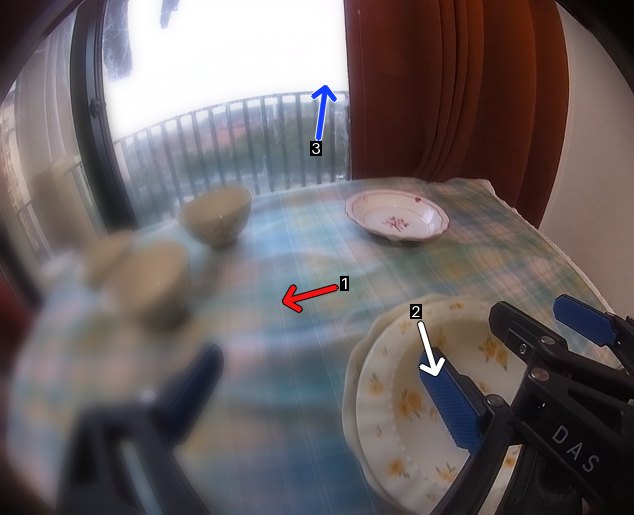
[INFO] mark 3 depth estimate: 49.0 centimeters
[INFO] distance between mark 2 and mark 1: 20.6 centimeters
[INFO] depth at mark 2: 9.0 centimeters
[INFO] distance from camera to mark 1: 27.5 centimeters
